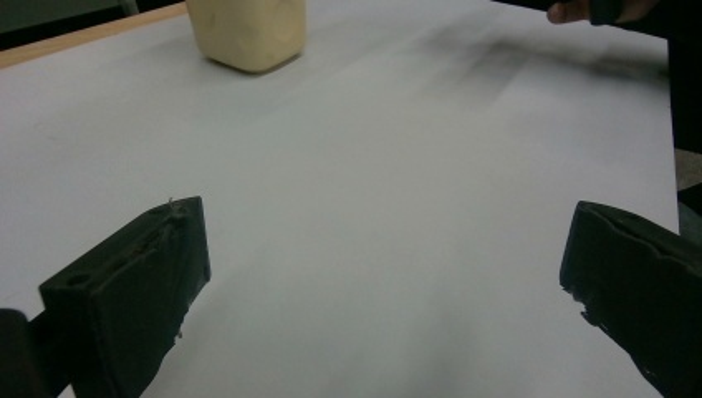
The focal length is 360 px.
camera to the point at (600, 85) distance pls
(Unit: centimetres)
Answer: 34.0 cm from the camera.
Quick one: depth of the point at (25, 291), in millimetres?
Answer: Somewhere near 160 mm.
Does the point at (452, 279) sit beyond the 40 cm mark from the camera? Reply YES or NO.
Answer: NO
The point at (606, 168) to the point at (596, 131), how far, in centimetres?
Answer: My estimate is 4.9 cm.
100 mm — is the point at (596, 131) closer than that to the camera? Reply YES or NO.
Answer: NO
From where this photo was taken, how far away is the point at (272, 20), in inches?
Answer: The point at (272, 20) sits about 11.6 in away.
